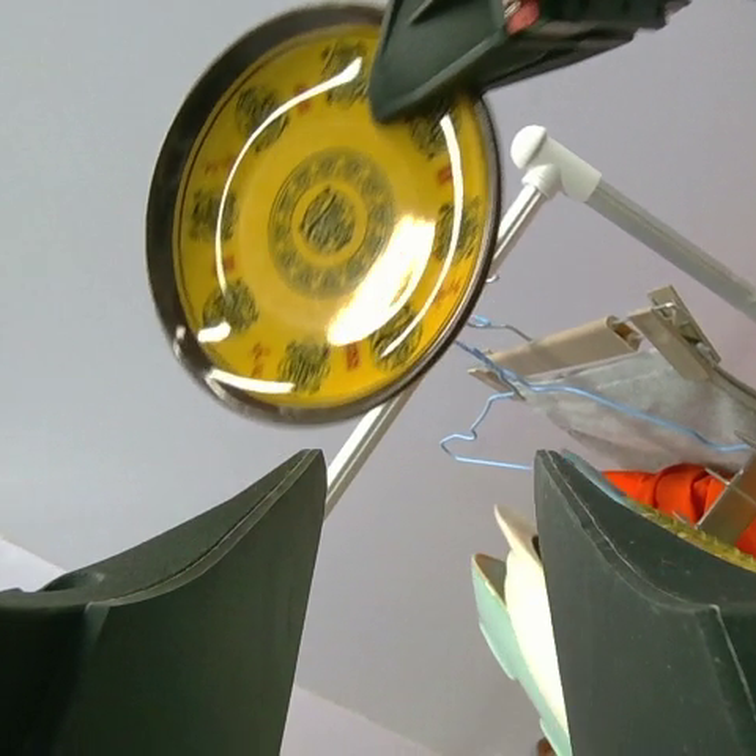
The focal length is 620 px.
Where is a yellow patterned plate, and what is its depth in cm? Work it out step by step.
Position in the image: (322, 240)
Opposite edges: (186, 365), (408, 120)
Size in the image = √((408 − 186)² + (365 − 120)²) = 331 px
Real size ≈ 12.3 cm
Depth = focal length × real size ÷ size in the image = 620 × 12.3 ÷ 331 = 23.0 cm
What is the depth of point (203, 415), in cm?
67.6
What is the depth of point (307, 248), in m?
0.235
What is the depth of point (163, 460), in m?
0.687
